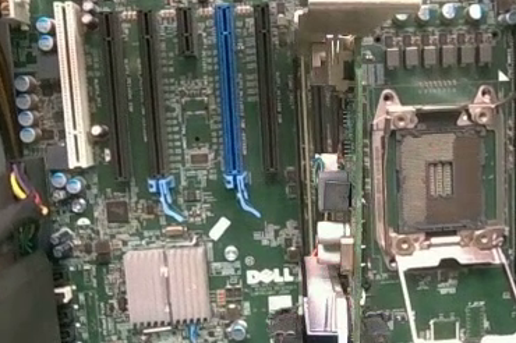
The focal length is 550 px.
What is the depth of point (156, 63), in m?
0.29
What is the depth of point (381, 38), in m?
0.30
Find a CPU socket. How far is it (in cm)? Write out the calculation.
Position in the image: (431, 172)
Opposite edges: (376, 236), (504, 219)
Apparent size = sqrt((504 - 376)^2 + (236 - 219)^2) = 129 px
True size ≈ 7.5 cm
Depth = focal length * true size / apparent size = 550 * 7.5 / 129 = 32.0 cm
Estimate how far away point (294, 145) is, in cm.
30.5
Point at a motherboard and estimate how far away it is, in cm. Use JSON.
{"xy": [187, 180], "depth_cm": 30.5}
